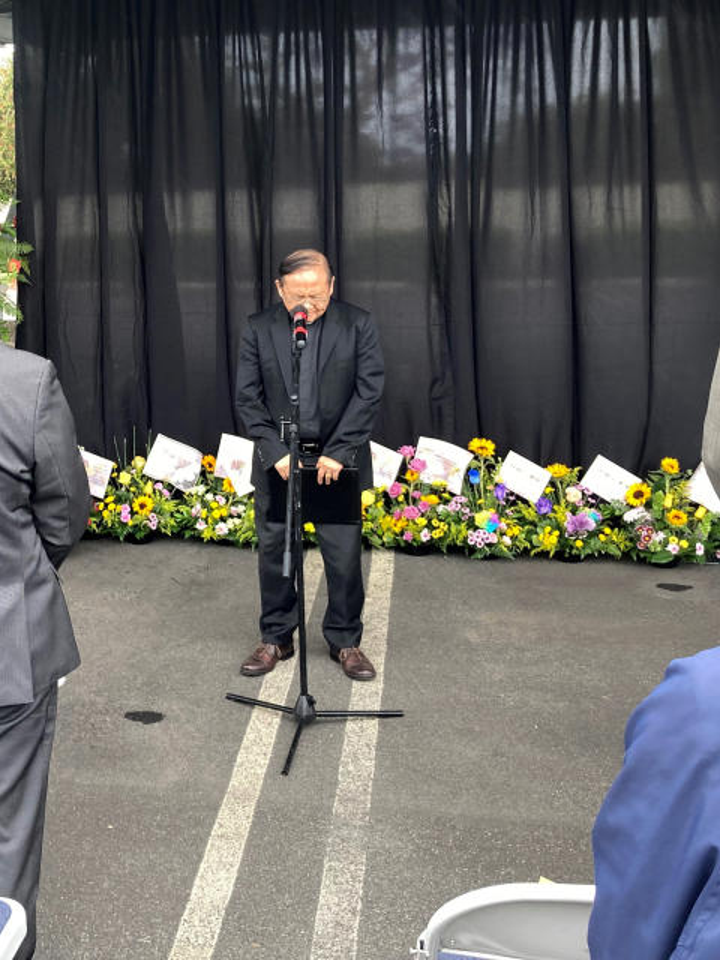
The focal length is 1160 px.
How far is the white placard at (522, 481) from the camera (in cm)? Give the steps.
Endpoints: (501, 465), (545, 490)
True size: about 26.6 cm
Size in pixels = sqrt((545 - 501)^2 + (490 - 465)^2) = 51 px
Depth = focal length * true size / size in pixels = 1160 * 26.6 / 51 = 605.0 cm
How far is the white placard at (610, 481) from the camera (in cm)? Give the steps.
Endpoints: (587, 468), (627, 493)
True size: about 24.5 cm
Size in pixels = sqrt((627 - 587)^2 + (493 - 468)^2) = 47 px
Depth = focal length * true size / size in pixels = 1160 * 24.5 / 47 = 604.7 cm
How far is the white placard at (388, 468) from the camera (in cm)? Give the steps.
Endpoints: (378, 443), (381, 490)
True size: about 25.2 cm
Size in pixels = sqrt((381 - 378)^2 + (490 - 443)^2) = 47 px
Depth = focal length * true size / size in pixels = 1160 * 25.2 / 47 = 622.0 cm
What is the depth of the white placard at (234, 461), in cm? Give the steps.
Endpoints: (236, 435), (236, 494)
True size: about 32.1 cm
Size in pixels = 494 - 435 = 59 px
Depth = focal length * true size / size in pixels = 1160 * 32.1 / 59 = 631.1 cm
